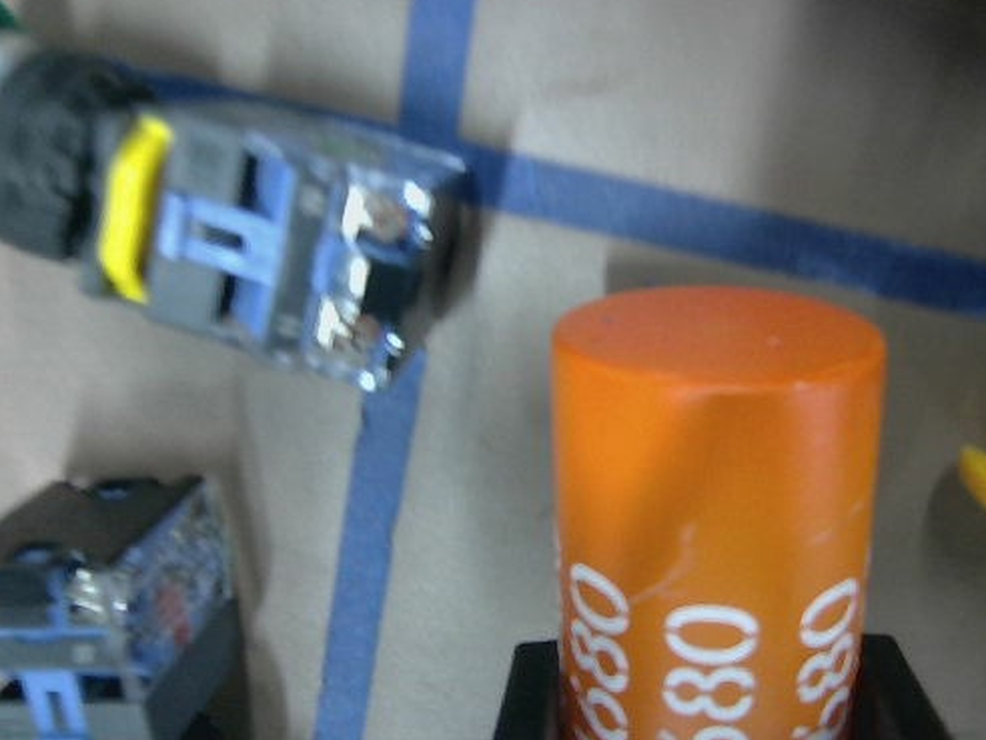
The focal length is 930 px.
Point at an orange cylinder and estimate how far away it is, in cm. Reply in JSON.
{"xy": [718, 410], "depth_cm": 10.2}
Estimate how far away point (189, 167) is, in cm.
11.9
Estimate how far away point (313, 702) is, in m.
0.188
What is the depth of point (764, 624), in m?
0.112
